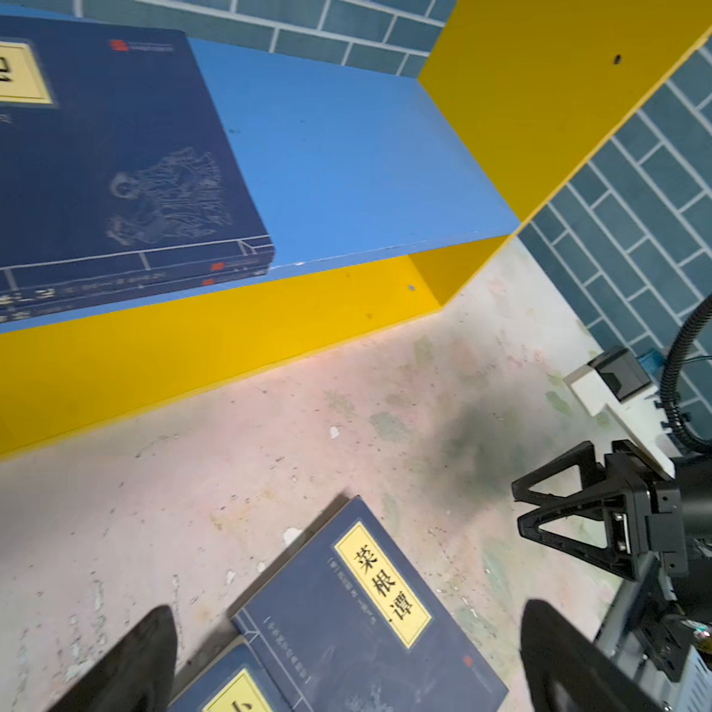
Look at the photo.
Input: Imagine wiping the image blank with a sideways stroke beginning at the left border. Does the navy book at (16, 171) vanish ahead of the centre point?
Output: Yes.
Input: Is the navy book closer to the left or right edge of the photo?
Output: Left.
